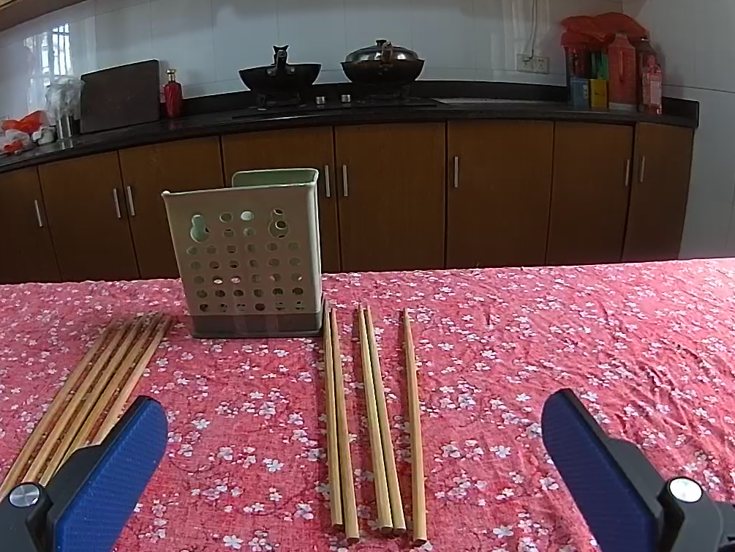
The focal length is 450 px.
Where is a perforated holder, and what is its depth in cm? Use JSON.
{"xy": [248, 239], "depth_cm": 37.8}
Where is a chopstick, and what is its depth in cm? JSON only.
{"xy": [411, 355], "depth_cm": 37.1}
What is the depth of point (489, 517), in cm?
22.1
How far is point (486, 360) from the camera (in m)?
0.368
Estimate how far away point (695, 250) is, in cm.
159.8
